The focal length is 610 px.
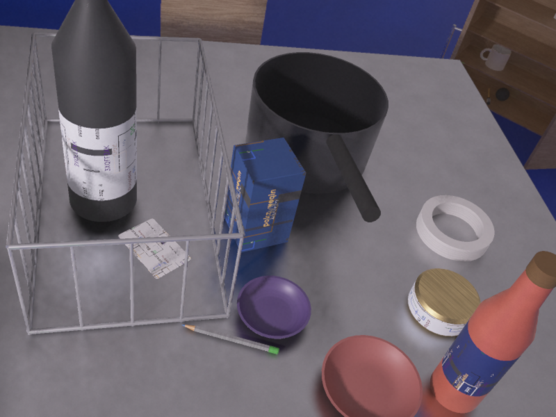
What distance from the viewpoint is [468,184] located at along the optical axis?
96.5 centimetres

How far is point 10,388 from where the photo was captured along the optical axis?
0.617 m

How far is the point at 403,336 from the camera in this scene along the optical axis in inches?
29.19

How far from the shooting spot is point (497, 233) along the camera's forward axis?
897 millimetres

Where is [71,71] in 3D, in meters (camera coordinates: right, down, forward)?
(-0.214, -0.142, 0.629)

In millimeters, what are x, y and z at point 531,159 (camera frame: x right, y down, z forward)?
(943, -182, 2255)

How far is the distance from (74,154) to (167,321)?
22.5 centimetres

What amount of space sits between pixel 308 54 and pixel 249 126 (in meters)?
0.154

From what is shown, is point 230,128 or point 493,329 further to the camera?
point 230,128

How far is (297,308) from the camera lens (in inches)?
28.96

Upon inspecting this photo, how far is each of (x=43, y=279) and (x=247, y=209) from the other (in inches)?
9.99

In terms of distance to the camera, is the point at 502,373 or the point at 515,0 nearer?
the point at 502,373

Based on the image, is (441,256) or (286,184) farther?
(441,256)

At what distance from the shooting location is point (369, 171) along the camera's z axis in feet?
3.110

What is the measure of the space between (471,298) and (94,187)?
0.486 meters

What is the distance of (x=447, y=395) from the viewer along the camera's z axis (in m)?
0.669

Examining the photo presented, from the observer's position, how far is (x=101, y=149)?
0.702 meters
